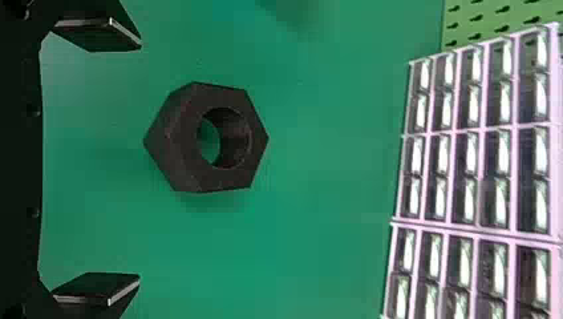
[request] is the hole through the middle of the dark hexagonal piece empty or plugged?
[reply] empty
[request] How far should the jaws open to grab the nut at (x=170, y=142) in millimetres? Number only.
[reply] 101
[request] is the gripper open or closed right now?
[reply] it's open
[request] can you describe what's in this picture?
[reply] a black hex nut sits on a green surface, with two dark gripper fingers reaching in from the left edge. on the right there's a pale pink or lilac grid holding rows of shiny, clear-looking pieces. a bit of lighter green panel with dark slots shows in the top right corner.
